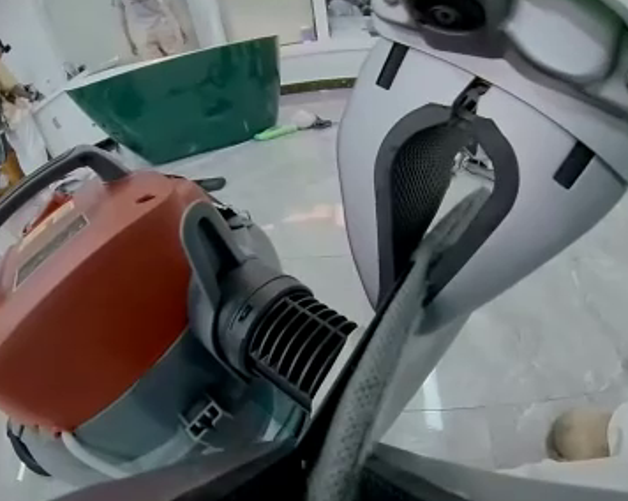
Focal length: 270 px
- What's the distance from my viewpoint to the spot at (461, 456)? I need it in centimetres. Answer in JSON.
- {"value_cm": 32.3}
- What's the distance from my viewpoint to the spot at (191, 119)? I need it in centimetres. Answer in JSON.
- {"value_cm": 134.9}
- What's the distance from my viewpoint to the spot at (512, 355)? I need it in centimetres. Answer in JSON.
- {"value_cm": 44.2}
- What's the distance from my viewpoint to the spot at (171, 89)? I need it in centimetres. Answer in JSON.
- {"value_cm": 120.1}
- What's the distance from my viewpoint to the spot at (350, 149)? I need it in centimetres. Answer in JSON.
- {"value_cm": 12.0}
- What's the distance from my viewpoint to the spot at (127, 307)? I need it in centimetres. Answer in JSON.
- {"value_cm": 10.7}
